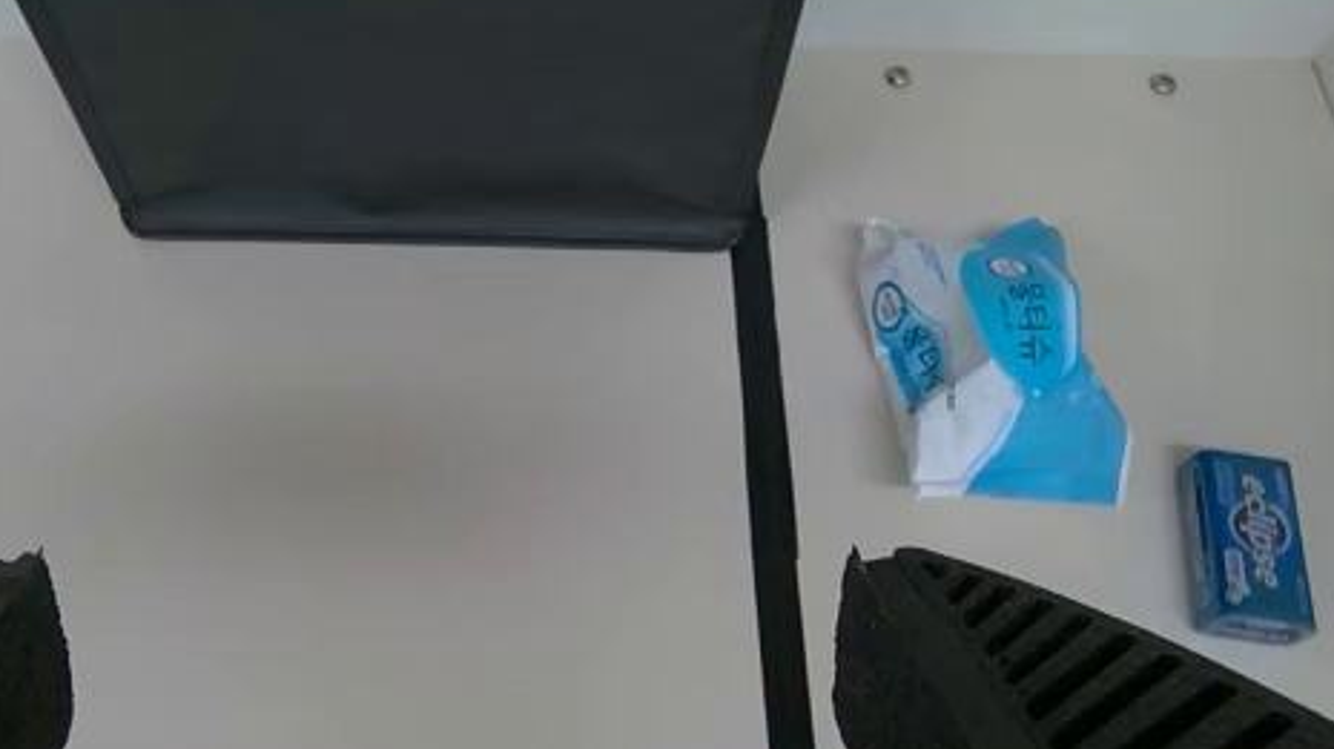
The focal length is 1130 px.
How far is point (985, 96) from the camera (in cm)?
58.4
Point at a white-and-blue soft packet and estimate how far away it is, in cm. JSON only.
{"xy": [1005, 411], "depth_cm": 44.4}
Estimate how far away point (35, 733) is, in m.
0.107
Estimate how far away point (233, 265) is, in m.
0.526
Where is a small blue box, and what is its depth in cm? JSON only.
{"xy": [1249, 569], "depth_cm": 45.1}
